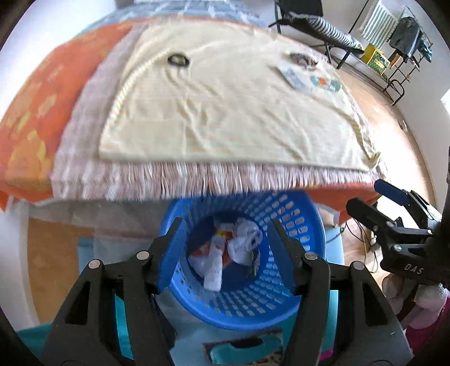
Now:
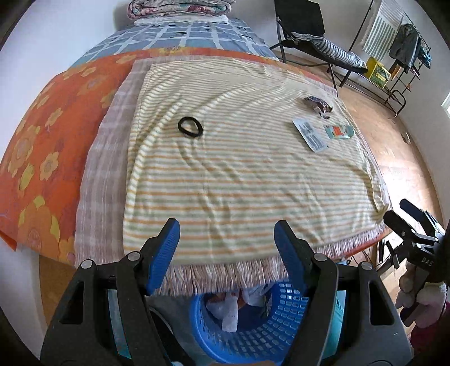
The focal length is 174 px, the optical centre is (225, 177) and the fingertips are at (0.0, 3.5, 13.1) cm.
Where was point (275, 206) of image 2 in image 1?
[254, 119]
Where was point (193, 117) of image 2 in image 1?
[181, 54]
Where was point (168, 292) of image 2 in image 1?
[135, 196]
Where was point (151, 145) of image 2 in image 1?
[141, 72]
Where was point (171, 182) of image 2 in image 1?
[155, 95]
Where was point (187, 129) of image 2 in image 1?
[175, 62]
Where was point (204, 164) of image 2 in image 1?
[187, 84]
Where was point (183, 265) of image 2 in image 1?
[153, 162]
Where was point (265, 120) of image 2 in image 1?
[250, 62]
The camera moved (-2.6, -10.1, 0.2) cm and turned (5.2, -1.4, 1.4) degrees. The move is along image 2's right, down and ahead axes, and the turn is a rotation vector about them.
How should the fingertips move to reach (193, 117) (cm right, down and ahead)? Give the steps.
Match in image 1: (181, 54)
Lens distortion: too large to triangulate
Depth by eye ≈ 26.8 cm
Right of the camera ≈ -5.3 cm
Down from the camera ≈ -9.7 cm
Offset = (right, down, depth) - fingertips = (-5.3, -9.7, 26.8) - (0.0, 3.5, 13.1) = (-5.3, -13.2, 13.7) cm
Between the fingers? no
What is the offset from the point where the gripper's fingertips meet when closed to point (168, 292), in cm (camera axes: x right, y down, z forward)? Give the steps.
Match in image 1: (135, 196)
Lens distortion: too large to triangulate
Depth by eye ≈ 16.7 cm
Right of the camera ≈ -6.8 cm
Down from the camera ≈ 13.8 cm
Offset = (right, down, depth) - fingertips = (-6.8, 13.8, 16.7) - (0.0, 3.5, 13.1) = (-6.8, 10.3, 3.6) cm
Between the fingers? no
